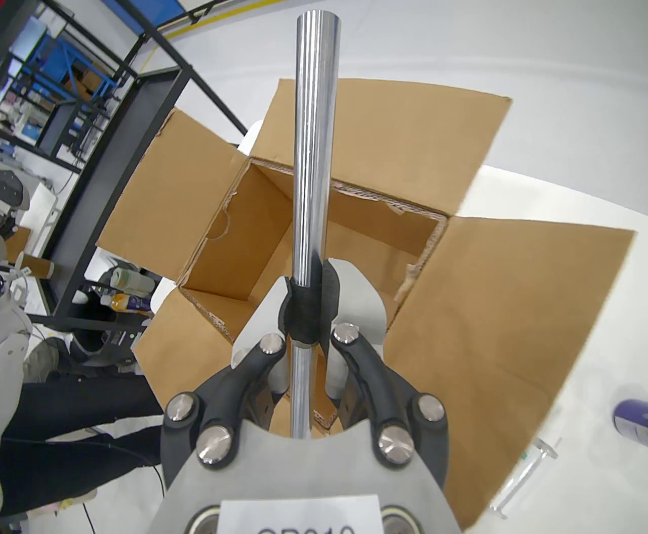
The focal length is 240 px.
### Is the box seen at (x=364, y=253) further back in the scene than the metal rod seen at (x=311, y=151)? Return JSON.
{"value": true}

### what's the real distance the surface at (x=417, y=438) to the surface at (x=571, y=273)
I need it in inches. Roughly is fine. Return JSON.
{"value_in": 8}

### From the camera, how far is the surface at (x=571, y=273) in inches? Roughly is fine. Return JSON.
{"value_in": 7}

### is the surface at (x=283, y=181) further away than 30 in from cam
Return JSON.
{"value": false}

### checking depth order, the surface at (x=450, y=278) or the surface at (x=122, y=30) nearer the camera? Return JSON.
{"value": "surface at (x=450, y=278)"}

### How far is the surface at (x=357, y=165) from me, looking through this camera in inches? Roughly is fine. Return JSON.
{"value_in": 11}

### Checking: how far is the surface at (x=305, y=89) from my camera right now in inches? Roughly is fine. Return JSON.
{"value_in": 4}

